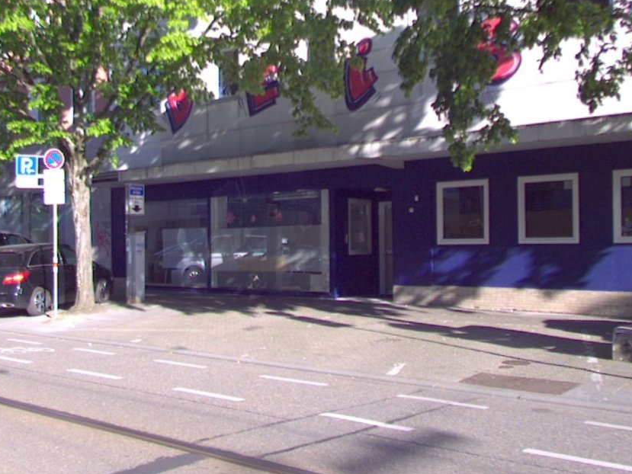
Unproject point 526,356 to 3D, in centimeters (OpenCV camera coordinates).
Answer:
(279, 154, 1032)

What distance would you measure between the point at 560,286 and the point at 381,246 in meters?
5.46

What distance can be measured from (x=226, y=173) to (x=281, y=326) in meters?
4.94

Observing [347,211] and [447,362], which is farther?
[347,211]

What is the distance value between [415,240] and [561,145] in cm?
376

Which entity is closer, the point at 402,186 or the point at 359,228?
the point at 402,186

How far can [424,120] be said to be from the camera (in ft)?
53.8

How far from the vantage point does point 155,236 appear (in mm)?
23978

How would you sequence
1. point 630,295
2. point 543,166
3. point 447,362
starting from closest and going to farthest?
point 447,362 < point 630,295 < point 543,166

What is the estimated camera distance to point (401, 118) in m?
16.7

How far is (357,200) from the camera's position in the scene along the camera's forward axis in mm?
18832

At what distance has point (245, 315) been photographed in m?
16.3

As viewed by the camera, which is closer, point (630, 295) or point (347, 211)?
point (630, 295)

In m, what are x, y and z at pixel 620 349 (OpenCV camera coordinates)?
(4.11, 1.47, 10.58)

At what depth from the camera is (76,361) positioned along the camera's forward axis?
10813 mm

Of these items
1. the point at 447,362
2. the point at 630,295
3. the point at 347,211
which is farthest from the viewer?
the point at 347,211

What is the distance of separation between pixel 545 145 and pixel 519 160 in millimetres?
1004

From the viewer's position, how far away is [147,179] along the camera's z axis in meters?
19.7

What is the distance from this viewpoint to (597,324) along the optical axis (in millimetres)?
13423

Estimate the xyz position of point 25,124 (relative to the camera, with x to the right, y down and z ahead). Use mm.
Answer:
(-7441, -2799, 19049)

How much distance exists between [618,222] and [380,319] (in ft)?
15.3

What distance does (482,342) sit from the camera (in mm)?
11684

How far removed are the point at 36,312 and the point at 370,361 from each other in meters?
8.68
